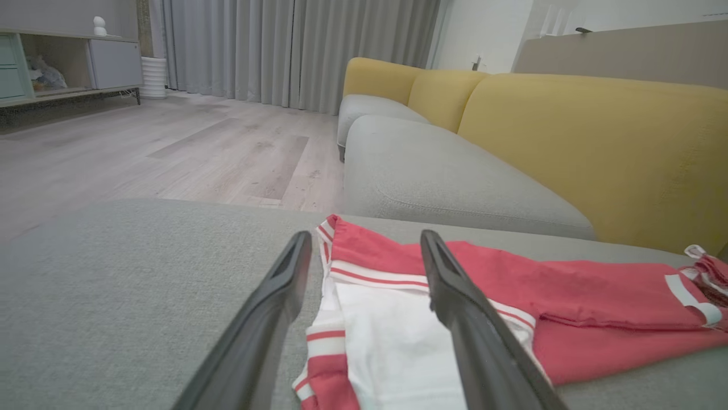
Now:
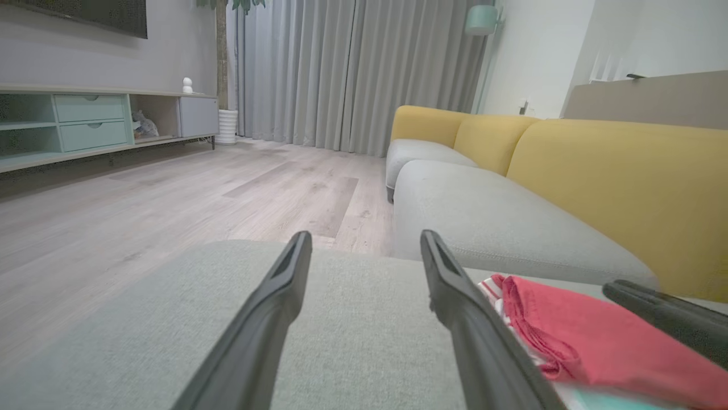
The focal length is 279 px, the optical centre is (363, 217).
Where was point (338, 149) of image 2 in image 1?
[286, 105]
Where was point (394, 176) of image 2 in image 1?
[344, 133]
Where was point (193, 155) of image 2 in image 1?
[113, 110]
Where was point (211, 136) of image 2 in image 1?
[135, 89]
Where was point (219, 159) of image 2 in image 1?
[146, 116]
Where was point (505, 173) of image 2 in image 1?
[456, 130]
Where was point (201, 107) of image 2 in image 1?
[118, 53]
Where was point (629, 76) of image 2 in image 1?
[578, 30]
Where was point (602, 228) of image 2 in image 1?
[543, 181]
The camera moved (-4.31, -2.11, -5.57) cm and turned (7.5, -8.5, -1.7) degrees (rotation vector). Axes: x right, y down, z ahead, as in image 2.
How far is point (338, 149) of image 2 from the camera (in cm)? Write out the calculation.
Match in image 1: (286, 105)
Lens distortion: small
Corrected for the turn = (286, 105) rotated by (-7.5, 8.5, 1.7) degrees = (334, 147)
Disparity in x = 334 − 338 = -4 px, too small to triangulate
Depth ≈ 365.7 cm
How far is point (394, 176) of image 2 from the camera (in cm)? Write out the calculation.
Match in image 1: (344, 133)
Lens distortion: small
Corrected for the turn = (344, 133) rotated by (-7.5, 8.5, 1.7) degrees = (387, 172)
Disparity in x = 387 − 394 = -7 px, too small to triangulate
Depth ≈ 182.1 cm
